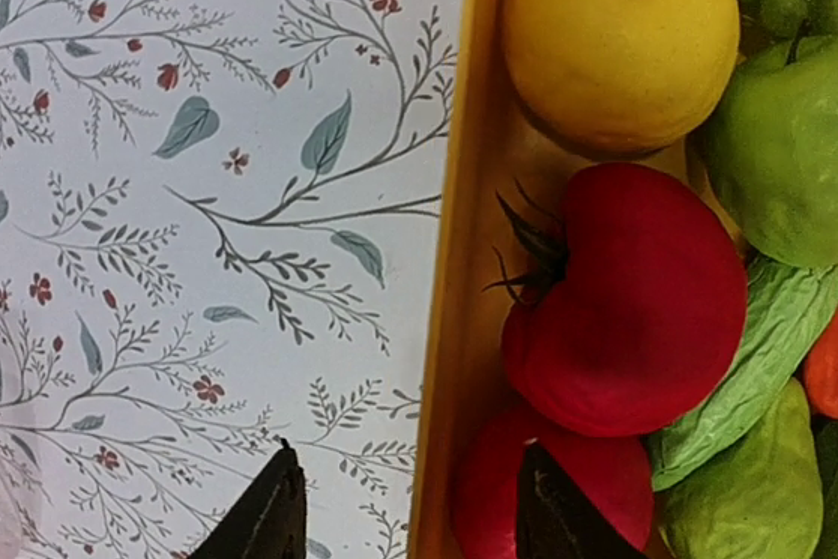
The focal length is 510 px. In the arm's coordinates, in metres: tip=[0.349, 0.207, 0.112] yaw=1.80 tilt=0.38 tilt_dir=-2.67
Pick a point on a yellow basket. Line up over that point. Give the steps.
Yellow basket: pixel (494, 149)
Where the gripper would land: (431, 322)
Gap right in the picture: about 0.023 m
Gap up in the picture: about 0.065 m
Picture right, in the arm's axes = (cos(yaw), sin(yaw)) = (cos(1.80), sin(1.80)) = (-0.227, 0.974)
Picture up, in the arm's axes = (-sin(yaw), cos(yaw)) = (-0.974, -0.227)
Move = gap right * picture right + gap up * picture up = 0.023 * (-0.227, 0.974) + 0.065 * (-0.974, -0.227) = (-0.069, 0.008) m
Goal = tip + move = (0.349, 0.207) + (-0.069, 0.008) = (0.280, 0.215) m
Length of the move = sqrt((-0.069)^2 + 0.008^2) = 0.069 m
Already lined up (within 0.02 m)? 0.069 >= 0.02, so no
